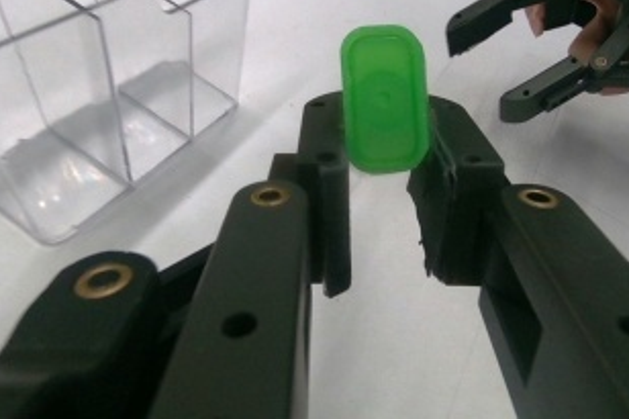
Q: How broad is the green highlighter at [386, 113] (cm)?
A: approx. 1.7 centimeters
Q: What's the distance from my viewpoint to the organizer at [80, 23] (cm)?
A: approx. 13.6 centimeters
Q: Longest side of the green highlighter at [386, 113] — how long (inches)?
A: approx. 1.2 inches
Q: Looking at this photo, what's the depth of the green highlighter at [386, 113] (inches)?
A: approx. 3.6 inches
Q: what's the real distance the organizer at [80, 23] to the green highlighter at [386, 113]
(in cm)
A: approx. 10.6 centimeters
